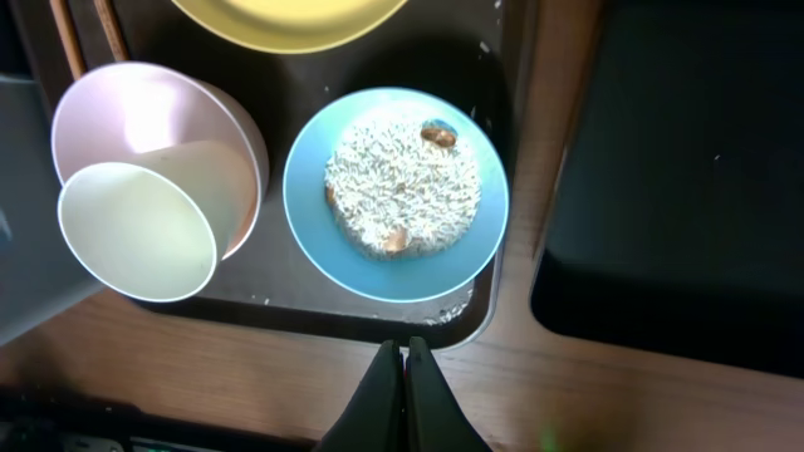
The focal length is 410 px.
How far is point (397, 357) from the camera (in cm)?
9.0
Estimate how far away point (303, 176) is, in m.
0.232
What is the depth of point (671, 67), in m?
0.208
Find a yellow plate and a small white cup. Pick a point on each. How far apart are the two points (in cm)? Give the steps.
Yellow plate: pixel (271, 25), depth ≈ 22.6 cm
Small white cup: pixel (152, 209), depth ≈ 21.4 cm
Difference in the image plane ≈ 11.8 cm
Depth difference = 22.6 - 21.4 = 1.2 cm
Straight-line distance = sqrt(difference in the image plane^2 + depth difference^2) = sqrt(11.8^2 + 1.2^2) = 11.9 cm
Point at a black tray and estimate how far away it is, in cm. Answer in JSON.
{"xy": [422, 54], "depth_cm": 22.6}
